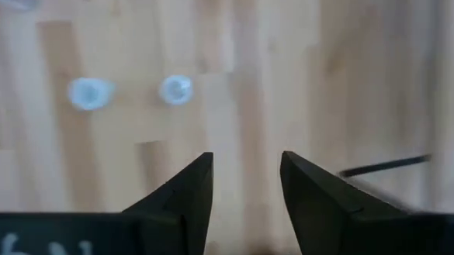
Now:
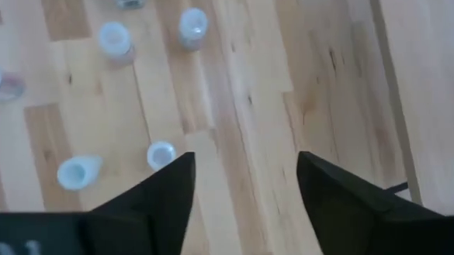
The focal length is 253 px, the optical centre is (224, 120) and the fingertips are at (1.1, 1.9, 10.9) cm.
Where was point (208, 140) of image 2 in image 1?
[224, 84]
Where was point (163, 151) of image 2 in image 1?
[177, 87]
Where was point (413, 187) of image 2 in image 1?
[436, 160]
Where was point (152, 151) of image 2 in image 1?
[165, 85]
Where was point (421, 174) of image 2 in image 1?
[449, 149]
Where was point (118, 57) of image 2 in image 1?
out of view
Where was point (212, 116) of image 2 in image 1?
[231, 60]
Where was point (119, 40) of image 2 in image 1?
out of view
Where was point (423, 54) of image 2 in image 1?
out of view
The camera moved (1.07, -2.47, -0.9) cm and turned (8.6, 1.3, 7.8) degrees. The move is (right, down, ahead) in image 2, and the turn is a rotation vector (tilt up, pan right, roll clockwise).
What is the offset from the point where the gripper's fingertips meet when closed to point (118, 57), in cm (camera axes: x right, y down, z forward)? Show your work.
Match in image 1: out of view, so can't triangulate
Depth by eye ≈ 30.1 cm
Right of the camera = (x − centre x) × depth / focal length = (118 − 224) × 30.1 / 253 = -12.6 cm
Down from the camera = (y − centre y) × depth / focal length = (57 − 120) × 30.1 / 253 = -7.5 cm
From the fingertips = (right, down, depth) − fingertips = (-12.6, -7.5, 30.1) − (1.1, 1.9, 10.9) = (-13.7, -9.4, 19.2) cm
Is that point where the fingertips would close? no
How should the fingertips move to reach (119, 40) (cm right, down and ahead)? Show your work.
Match in image 1: out of view, so can't triangulate
Depth by eye ≈ 26.9 cm
Right of the camera = (x − centre x) × depth / focal length = (119 − 224) × 26.9 / 253 = -11.2 cm
Down from the camera = (y − centre y) × depth / focal length = (40 − 120) × 26.9 / 253 = -8.5 cm
From the fingertips = (right, down, depth) − fingertips = (-11.2, -8.5, 26.9) − (1.1, 1.9, 10.9) = (-12.3, -10.4, 16.0) cm
Is that point where the fingertips would close? no
